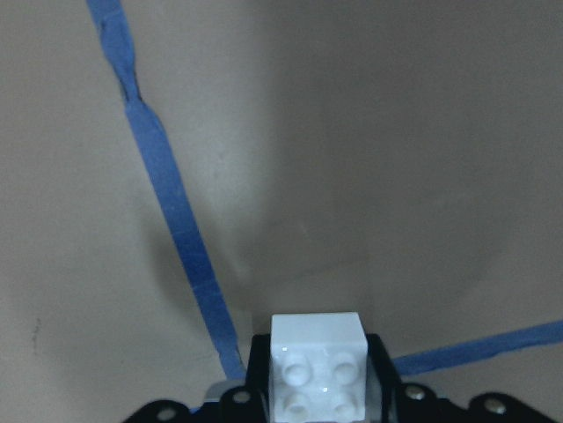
<question>Tell which is farther away: point <194, 77> or point <515, 301>.</question>
<answer>Point <515, 301></answer>
<question>How far away from the viewer does point <201, 294> sit? No need to be exact.</question>
<answer>Roughly 17 cm</answer>
<question>Which of point <435, 106> and point <78, 313> is at the greater distance from the camera?</question>
<answer>Point <78, 313></answer>
